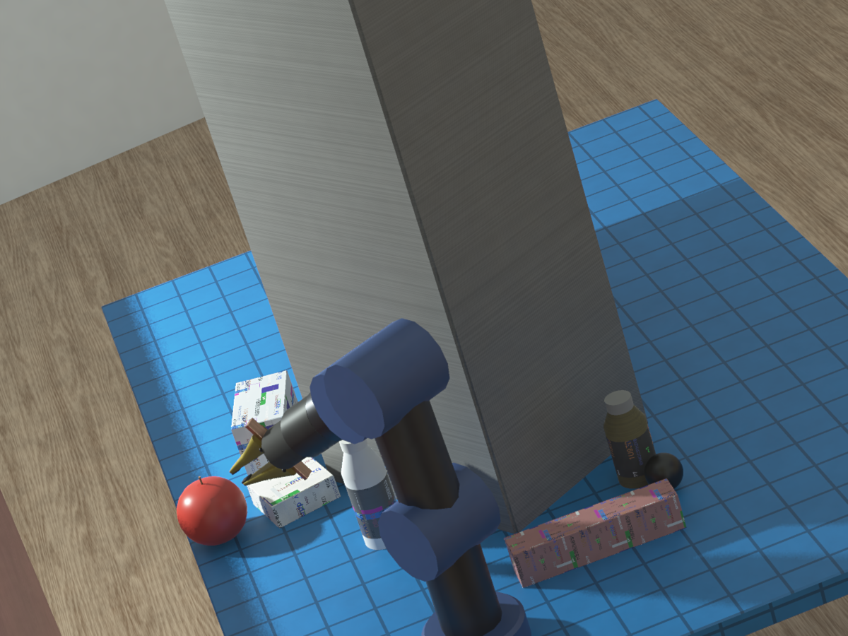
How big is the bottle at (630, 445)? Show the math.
Actual size ≈ 11.2 cm
Edge pixels: (615, 391), (642, 486)
Apparent size = sqrt((642 - 615)^2 + (486 - 391)^2) = 99 px
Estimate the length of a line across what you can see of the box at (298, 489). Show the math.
Actual size ≈ 9.5 cm
Edge pixels: (259, 509), (331, 474)
Apparent size = sqrt((331 - 259)^2 + (509 - 474)^2) = 80 px
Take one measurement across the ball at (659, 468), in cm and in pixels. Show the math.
Actual size ≈ 4.1 cm
Edge pixels: (645, 466), (682, 472)
Apparent size = sqrt((682 - 645)^2 + (472 - 466)^2) = 37 px
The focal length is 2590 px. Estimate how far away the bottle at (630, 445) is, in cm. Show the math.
Depth = focal length * actual size / apparent size = 2590 * 11.2 / 99 = 293.0 cm
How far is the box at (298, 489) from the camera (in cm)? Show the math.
Depth = focal length * actual size / apparent size = 2590 * 9.5 / 80 = 307.6 cm
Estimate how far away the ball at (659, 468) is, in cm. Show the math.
Depth = focal length * actual size / apparent size = 2590 * 4.1 / 37 = 287.0 cm
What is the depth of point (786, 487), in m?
2.784
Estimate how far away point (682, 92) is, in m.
5.744
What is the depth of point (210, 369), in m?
3.402
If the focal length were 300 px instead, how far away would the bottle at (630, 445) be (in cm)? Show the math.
Depth = focal length * actual size / apparent size = 300 * 11.2 / 99 = 33.9 cm
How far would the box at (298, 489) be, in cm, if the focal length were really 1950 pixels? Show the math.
Depth = focal length * actual size / apparent size = 1950 * 9.5 / 80 = 231.6 cm
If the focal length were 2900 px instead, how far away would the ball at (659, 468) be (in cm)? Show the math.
Depth = focal length * actual size / apparent size = 2900 * 4.1 / 37 = 321.4 cm
